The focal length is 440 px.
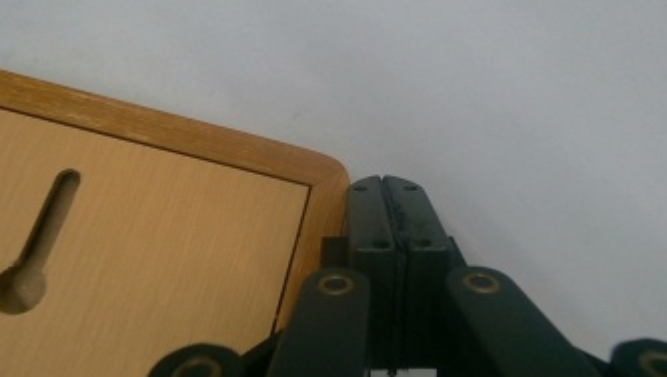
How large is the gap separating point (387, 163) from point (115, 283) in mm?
74

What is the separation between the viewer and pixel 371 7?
140 mm

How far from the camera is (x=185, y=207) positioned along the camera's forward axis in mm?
96

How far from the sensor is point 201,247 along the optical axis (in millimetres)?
94

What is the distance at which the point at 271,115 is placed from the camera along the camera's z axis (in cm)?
12.6

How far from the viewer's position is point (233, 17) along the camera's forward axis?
0.135m

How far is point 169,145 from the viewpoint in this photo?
0.100 meters

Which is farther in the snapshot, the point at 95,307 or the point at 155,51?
the point at 155,51

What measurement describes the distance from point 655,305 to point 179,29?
160mm

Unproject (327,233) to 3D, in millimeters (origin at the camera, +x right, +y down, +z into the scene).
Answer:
(-1, 8, 82)

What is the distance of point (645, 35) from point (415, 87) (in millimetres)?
87

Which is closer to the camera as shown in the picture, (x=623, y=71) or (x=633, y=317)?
(x=633, y=317)

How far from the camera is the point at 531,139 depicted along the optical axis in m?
0.131

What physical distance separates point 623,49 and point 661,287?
0.079 metres

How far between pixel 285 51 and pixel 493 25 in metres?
0.070

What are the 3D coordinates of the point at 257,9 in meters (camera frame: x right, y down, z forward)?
(-0.024, -0.056, 0.136)

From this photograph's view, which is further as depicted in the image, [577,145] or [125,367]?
[577,145]

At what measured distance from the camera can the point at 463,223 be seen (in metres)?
0.122

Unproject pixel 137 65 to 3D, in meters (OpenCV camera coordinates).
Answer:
(-0.057, -0.036, 0.127)

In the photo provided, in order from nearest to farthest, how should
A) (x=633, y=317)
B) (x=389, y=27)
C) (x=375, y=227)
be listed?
1. (x=375, y=227)
2. (x=633, y=317)
3. (x=389, y=27)

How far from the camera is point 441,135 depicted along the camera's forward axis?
0.423 ft

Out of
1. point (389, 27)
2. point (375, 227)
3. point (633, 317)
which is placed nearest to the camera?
point (375, 227)

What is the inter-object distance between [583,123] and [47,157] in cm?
14.7
